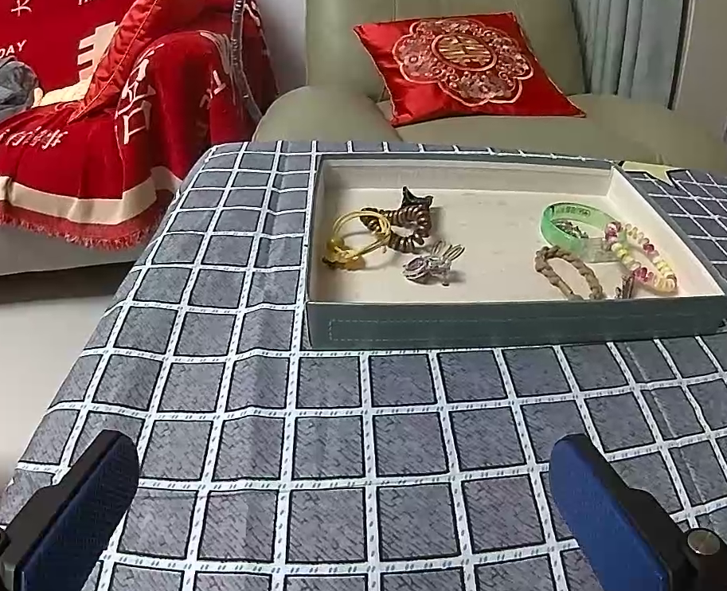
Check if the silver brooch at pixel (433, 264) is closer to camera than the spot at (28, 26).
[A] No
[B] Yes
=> [B] Yes
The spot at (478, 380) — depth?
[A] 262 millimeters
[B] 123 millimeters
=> [A] 262 millimeters
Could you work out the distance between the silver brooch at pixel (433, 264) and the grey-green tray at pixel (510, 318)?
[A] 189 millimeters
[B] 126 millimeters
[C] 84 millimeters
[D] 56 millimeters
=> [C] 84 millimeters
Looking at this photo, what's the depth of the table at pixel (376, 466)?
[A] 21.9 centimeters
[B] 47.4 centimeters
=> [A] 21.9 centimeters
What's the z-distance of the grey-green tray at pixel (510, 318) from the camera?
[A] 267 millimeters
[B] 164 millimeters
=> [A] 267 millimeters
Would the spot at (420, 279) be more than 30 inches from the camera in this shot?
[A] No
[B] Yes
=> [A] No
